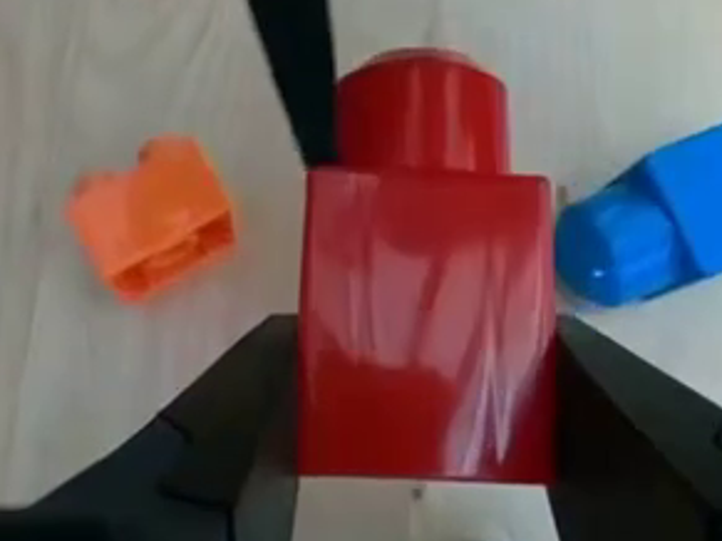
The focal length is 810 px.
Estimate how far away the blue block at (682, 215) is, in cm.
18.5
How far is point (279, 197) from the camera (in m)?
0.207
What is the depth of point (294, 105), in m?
0.100
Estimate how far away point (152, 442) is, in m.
0.069
